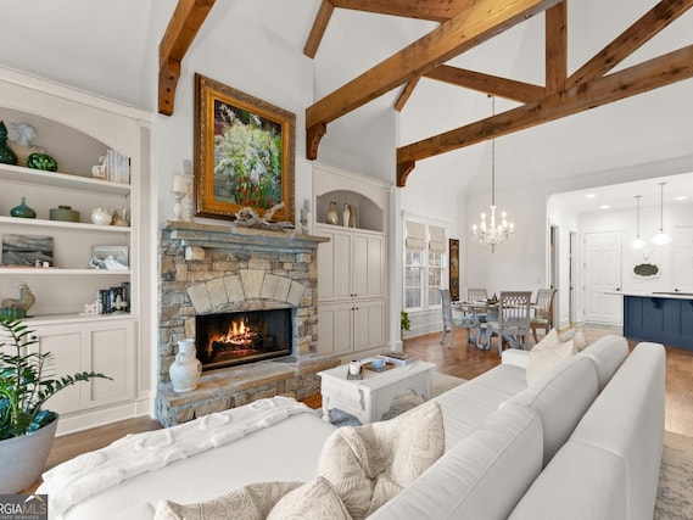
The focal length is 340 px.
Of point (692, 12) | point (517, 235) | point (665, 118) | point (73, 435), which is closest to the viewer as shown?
point (73, 435)

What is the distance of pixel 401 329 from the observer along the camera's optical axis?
578 centimetres

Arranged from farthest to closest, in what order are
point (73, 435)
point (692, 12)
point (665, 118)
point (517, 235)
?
1. point (517, 235)
2. point (665, 118)
3. point (692, 12)
4. point (73, 435)

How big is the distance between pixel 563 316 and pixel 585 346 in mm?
6162

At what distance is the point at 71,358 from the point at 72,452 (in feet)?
2.29

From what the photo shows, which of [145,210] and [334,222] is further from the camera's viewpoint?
[334,222]

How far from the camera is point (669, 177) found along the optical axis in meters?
5.39

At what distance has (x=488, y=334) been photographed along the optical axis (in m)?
5.40

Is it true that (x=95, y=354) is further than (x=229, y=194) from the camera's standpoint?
No

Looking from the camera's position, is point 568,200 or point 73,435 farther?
point 568,200

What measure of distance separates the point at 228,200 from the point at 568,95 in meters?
3.91

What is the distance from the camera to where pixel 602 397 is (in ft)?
4.41

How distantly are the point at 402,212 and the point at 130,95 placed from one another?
446cm

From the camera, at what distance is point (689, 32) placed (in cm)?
440

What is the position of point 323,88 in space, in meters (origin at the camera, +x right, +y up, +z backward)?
(-0.30, 2.36, -4.71)

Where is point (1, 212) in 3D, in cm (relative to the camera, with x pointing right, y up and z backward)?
(-274, 38, -285)

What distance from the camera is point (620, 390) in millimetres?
1399

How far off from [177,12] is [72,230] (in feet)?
6.80

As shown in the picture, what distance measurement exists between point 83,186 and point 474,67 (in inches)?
215

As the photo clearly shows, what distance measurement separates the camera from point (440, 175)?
706cm

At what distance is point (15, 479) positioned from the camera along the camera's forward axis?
203 centimetres

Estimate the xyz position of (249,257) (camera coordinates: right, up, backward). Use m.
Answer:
(-1.01, 0.02, -3.61)

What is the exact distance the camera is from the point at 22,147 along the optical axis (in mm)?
2857
